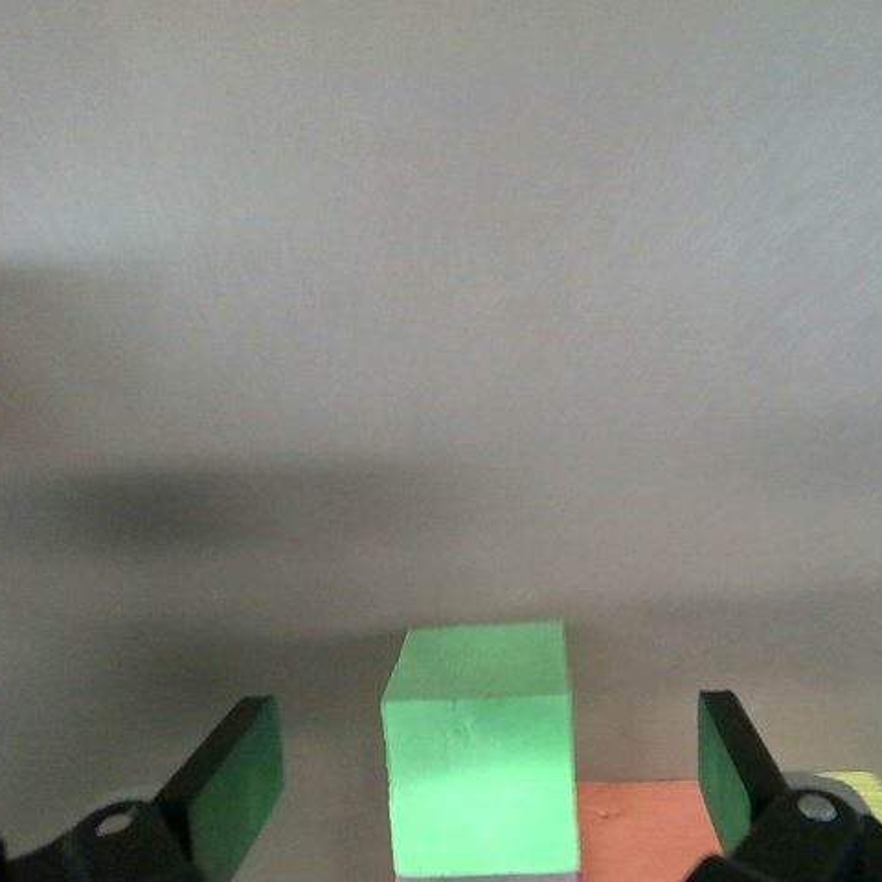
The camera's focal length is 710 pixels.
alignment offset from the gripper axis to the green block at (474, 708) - 0.008 metres left, 0.024 metres down
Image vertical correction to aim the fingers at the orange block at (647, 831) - Down
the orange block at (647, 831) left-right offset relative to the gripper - 0.050 metres right
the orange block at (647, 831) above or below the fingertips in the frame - Below
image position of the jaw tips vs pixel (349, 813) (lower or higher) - Higher
